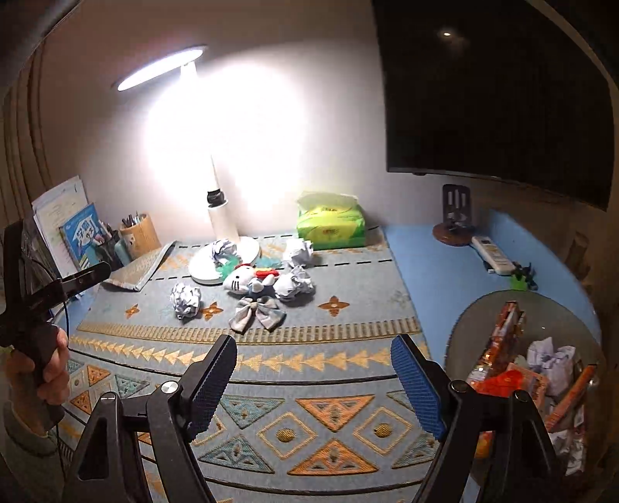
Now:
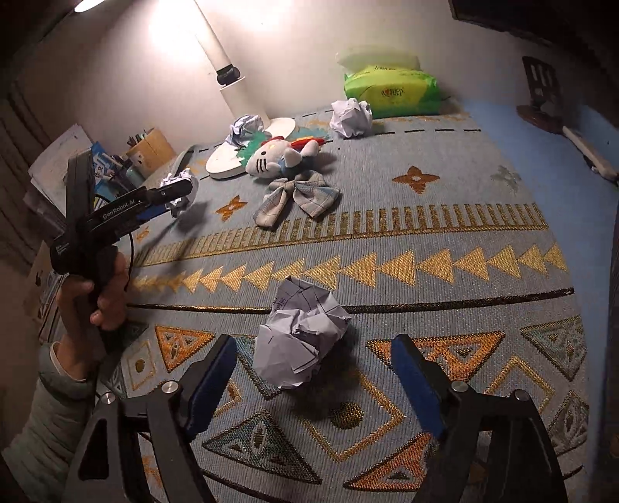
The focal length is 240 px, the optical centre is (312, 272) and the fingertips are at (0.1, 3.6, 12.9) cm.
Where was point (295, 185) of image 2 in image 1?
[257, 306]
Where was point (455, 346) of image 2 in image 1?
[344, 401]
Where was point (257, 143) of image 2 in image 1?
[232, 265]
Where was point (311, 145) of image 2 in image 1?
[270, 278]
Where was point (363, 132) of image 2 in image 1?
[305, 264]
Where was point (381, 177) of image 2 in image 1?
[312, 302]
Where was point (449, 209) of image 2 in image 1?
[350, 327]
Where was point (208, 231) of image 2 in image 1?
[195, 325]
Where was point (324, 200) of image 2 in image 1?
[275, 319]
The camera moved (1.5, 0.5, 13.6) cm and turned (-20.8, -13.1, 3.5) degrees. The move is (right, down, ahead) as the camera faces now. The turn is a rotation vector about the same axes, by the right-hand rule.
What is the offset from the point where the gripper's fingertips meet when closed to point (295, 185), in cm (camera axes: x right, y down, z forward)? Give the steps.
In image 1: (257, 306)
Lens distortion: too large to triangulate
Depth ≈ 21.1 cm
Right of the camera ≈ -1.5 cm
Down from the camera ≈ -8.1 cm
From the fingertips = (right, down, depth) - fingertips = (-1.5, -8.1, 21.1) - (0.1, 3.6, 12.9) = (-1.6, -11.7, 8.2) cm
Would closing now pinch that exact spot? no
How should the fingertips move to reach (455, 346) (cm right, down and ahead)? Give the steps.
In image 1: (344, 401)
Lens distortion: too large to triangulate
Depth ≈ 11.4 cm
Right of the camera ≈ 8.2 cm
Down from the camera ≈ 4.2 cm
From the fingertips = (right, down, depth) - fingertips = (8.2, 4.2, 11.4) - (0.1, 3.6, 12.9) = (8.1, 0.6, -1.5) cm
Would closing now pinch that exact spot? no
